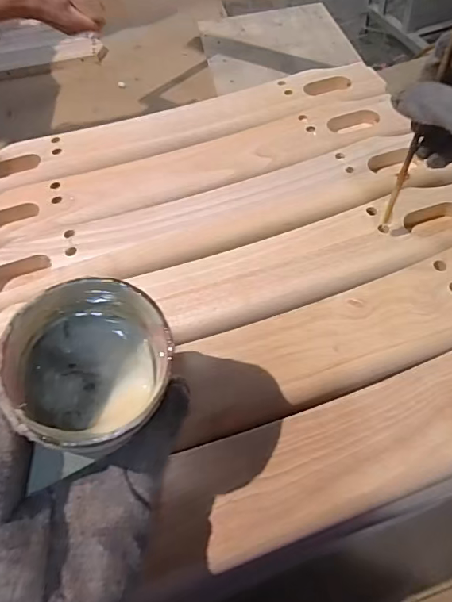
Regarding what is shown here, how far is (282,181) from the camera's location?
1.395 ft

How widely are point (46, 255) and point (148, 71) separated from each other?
858mm

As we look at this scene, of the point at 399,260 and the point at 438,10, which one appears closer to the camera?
the point at 399,260

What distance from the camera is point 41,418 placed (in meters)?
0.258

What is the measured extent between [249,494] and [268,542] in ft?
0.086

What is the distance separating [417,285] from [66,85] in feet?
3.436

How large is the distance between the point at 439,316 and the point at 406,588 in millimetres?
335

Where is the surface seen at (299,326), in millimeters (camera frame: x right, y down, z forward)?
(56, 17, 341)

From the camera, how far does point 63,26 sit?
28.66 inches

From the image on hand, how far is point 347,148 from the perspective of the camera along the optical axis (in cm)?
43.9

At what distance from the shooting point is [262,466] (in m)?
0.294

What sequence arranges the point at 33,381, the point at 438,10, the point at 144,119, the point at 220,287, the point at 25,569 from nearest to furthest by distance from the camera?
the point at 25,569 → the point at 33,381 → the point at 220,287 → the point at 144,119 → the point at 438,10

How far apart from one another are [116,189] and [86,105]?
0.711 meters

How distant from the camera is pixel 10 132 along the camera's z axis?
100.7 centimetres

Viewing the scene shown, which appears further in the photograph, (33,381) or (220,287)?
(220,287)

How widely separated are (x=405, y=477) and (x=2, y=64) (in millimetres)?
1289

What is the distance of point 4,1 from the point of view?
68.0 centimetres

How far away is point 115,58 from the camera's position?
3.641 feet

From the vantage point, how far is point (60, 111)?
1023mm

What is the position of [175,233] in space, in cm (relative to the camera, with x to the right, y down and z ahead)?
(-4.4, -6.3, 40.3)

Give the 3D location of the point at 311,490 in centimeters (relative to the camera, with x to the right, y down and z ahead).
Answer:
(5.2, 11.1, 28.6)

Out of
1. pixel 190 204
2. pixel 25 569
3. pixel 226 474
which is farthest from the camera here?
pixel 190 204

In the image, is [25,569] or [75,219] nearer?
[25,569]
